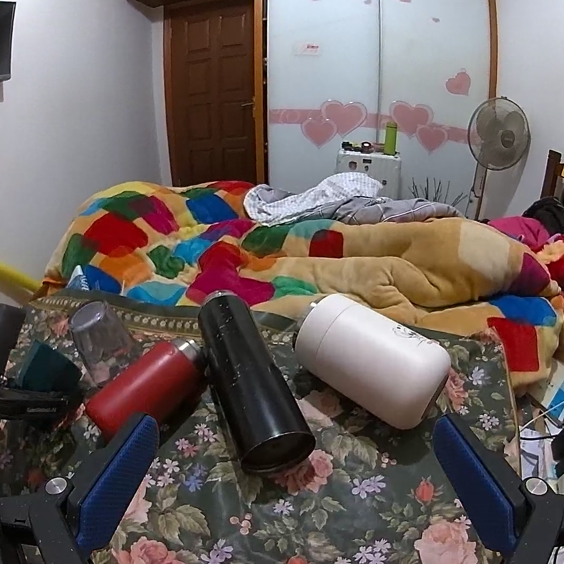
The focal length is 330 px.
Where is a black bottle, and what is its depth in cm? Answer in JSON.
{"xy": [251, 388], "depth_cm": 25.1}
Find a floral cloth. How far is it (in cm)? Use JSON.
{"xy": [281, 546], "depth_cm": 20.3}
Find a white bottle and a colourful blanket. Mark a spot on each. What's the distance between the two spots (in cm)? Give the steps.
White bottle: at (371, 356), depth ≈ 26.0 cm
Colourful blanket: at (251, 244), depth ≈ 77.8 cm
Gap in the image plane ≈ 27.7 cm
Depth gap = 77.8 − 26.0 = 51.8 cm
Total distance = √(gap in the image plane² + depth gap²) = √(27.7² + 51.8²) = 58.7 cm
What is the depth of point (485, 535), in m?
0.066
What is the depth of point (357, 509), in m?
0.226
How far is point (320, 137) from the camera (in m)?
1.804
